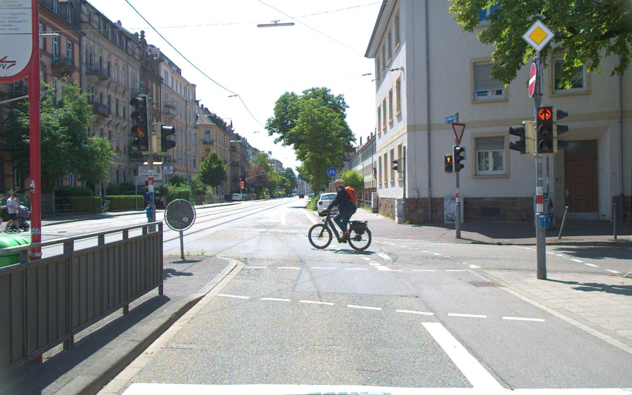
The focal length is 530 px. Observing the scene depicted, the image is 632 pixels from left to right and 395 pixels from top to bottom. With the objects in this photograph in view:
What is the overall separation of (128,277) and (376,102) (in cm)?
3009

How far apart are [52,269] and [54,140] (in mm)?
33833

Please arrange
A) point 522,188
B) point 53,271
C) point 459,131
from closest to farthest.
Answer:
point 53,271
point 459,131
point 522,188

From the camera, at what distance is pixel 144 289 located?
674 cm

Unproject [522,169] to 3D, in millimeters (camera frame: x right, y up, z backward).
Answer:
(8215, 961, -21667)

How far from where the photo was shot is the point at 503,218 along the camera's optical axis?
2192cm

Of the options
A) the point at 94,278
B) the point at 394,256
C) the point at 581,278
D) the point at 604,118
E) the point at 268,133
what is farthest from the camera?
the point at 268,133

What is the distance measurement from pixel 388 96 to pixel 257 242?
14808 mm

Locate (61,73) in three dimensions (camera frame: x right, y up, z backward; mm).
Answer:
(-21873, 9681, -44774)

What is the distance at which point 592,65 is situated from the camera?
17.4m

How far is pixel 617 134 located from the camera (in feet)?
66.0

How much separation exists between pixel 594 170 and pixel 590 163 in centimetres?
33

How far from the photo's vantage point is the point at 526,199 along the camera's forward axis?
70.8ft

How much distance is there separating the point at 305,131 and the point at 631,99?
117 ft

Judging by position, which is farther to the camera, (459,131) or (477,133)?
(477,133)

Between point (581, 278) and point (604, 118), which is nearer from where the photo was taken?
point (581, 278)

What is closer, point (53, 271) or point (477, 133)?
point (53, 271)

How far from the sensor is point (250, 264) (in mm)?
11395

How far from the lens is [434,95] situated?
903 inches

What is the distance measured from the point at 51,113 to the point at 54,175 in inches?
161

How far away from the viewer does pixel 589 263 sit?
11.4 meters

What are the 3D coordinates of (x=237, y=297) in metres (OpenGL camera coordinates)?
(-1.25, -1.48, -7.95)

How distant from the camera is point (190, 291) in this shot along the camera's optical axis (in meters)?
8.15
